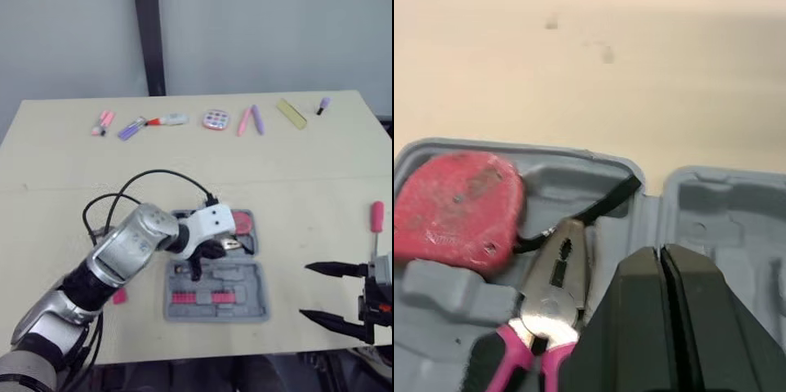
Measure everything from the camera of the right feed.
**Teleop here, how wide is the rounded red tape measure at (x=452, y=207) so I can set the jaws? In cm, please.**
It measures about 5.6 cm.

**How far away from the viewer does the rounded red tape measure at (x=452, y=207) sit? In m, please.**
0.189 m, roughly.

